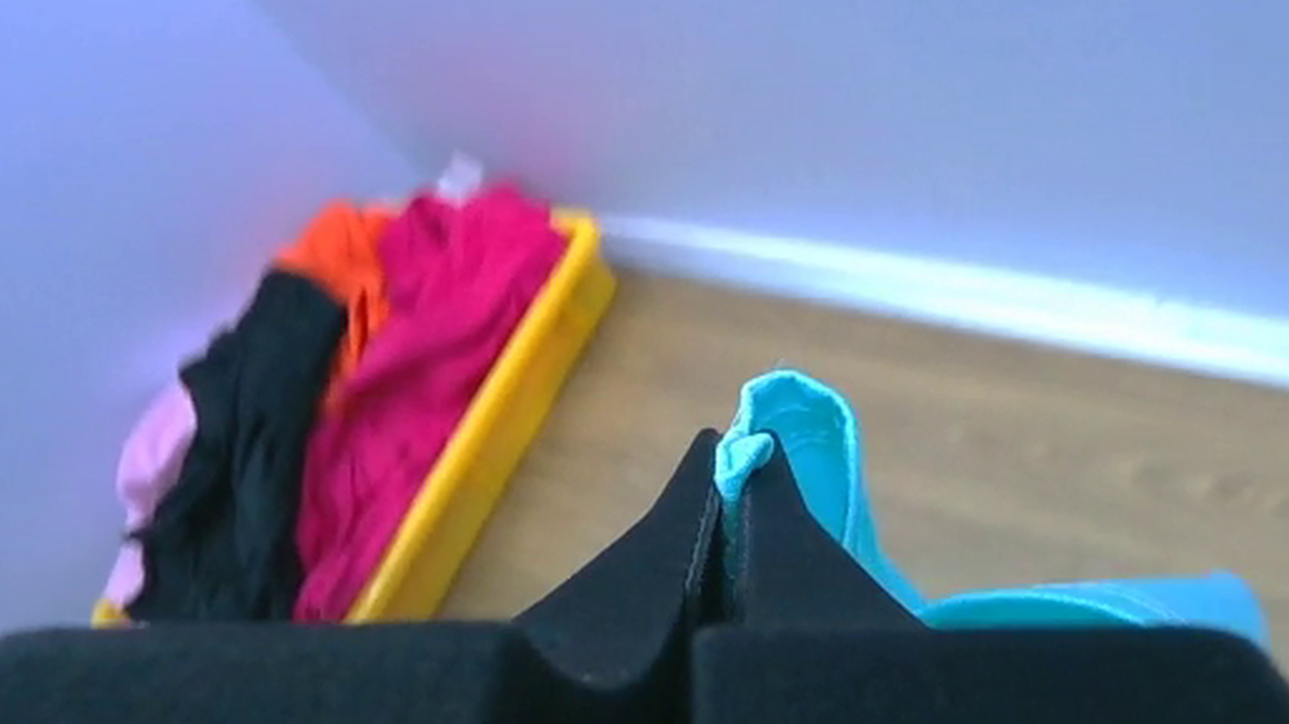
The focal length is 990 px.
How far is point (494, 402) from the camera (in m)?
0.611
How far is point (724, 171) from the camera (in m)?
0.624
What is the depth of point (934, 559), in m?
0.497
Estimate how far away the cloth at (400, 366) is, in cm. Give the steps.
True span ≈ 28.2 cm
Edges: (298, 540), (507, 186)
Apparent span = √((507 − 298)² + (540 − 186)²) = 411 px
Distance = focal length × true span ÷ apparent span = 990 × 28.2 ÷ 411 = 67.9 cm
